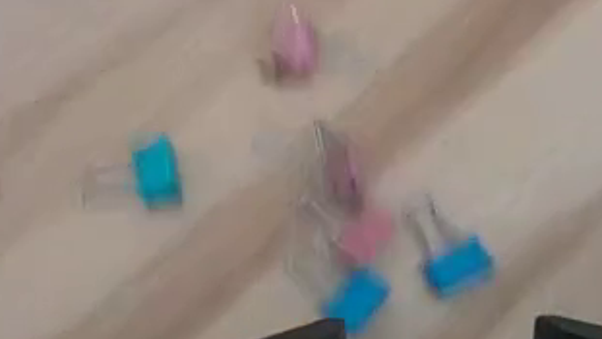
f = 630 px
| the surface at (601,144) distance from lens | 16.5 cm. |
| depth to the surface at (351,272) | 15.4 cm. |
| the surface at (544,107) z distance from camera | 17.1 cm. |
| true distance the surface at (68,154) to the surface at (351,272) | 8.1 cm. |
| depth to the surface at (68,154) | 17.4 cm. |
